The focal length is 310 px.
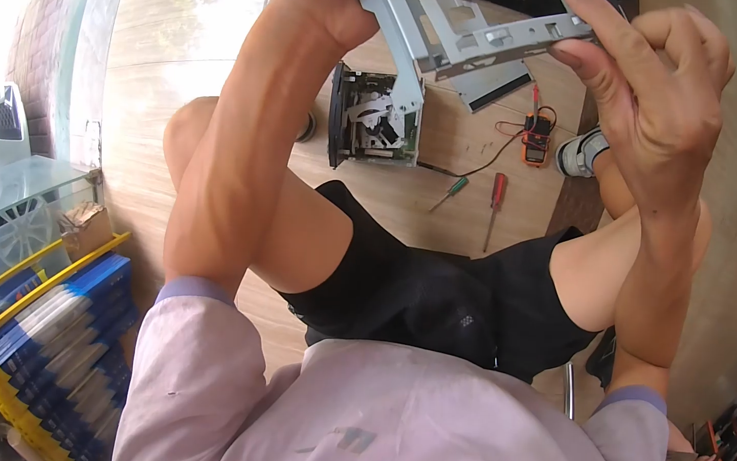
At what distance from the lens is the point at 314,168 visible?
0.701 meters

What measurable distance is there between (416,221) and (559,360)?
17.77 inches

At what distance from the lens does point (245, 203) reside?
0.687 ft

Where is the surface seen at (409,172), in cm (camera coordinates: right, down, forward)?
(9.3, -13.0, 69.2)

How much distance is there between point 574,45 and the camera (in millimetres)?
107

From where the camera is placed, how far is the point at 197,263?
0.220 m

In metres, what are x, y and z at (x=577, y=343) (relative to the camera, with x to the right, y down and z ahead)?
(0.328, 0.174, 0.387)

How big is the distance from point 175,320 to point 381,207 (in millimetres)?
578

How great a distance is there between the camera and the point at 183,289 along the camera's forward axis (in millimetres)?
219

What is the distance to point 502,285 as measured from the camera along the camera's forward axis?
1.337 feet

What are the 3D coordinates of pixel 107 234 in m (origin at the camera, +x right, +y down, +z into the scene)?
(-0.886, 0.008, 0.793)

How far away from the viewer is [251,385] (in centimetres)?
21.8

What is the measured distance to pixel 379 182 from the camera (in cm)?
70.3

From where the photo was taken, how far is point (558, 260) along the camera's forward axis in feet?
1.149

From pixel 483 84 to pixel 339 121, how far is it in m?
0.321
